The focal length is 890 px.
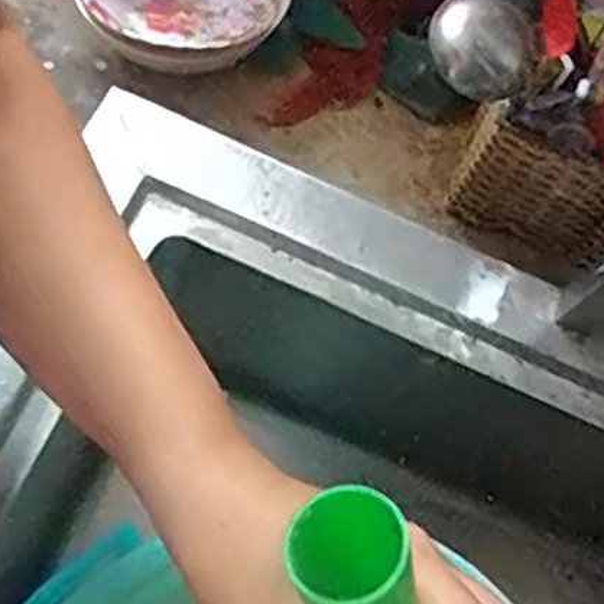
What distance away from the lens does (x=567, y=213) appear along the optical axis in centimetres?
64.8

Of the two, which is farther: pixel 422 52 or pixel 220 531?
pixel 422 52

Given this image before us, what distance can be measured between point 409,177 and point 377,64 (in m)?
0.100

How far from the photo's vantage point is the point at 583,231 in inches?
25.66

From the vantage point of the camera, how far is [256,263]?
579 millimetres

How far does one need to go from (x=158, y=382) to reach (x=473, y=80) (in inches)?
11.75

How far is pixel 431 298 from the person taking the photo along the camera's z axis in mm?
585

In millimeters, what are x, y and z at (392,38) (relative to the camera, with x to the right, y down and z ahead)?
(76, -222, 734)

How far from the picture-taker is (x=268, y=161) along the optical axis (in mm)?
595

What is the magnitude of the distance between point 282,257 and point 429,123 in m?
0.229

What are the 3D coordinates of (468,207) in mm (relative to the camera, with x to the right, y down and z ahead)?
(132, -75, 703)

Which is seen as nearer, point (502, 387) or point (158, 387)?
point (158, 387)

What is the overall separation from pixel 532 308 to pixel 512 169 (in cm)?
12.1

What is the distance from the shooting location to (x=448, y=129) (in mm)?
726

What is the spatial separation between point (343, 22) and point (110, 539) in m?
0.468

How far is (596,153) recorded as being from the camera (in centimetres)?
59.4

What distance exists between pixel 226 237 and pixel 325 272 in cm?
6.9

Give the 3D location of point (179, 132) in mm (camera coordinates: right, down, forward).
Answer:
(-82, -114, 592)

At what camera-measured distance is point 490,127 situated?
0.631m

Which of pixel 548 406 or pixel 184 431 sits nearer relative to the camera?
pixel 184 431

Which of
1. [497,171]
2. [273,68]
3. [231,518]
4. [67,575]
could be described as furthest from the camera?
[273,68]

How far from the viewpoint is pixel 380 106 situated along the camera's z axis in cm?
74.3

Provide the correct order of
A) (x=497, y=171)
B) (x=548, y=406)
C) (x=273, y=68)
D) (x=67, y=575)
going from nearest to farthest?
(x=67, y=575) → (x=548, y=406) → (x=497, y=171) → (x=273, y=68)
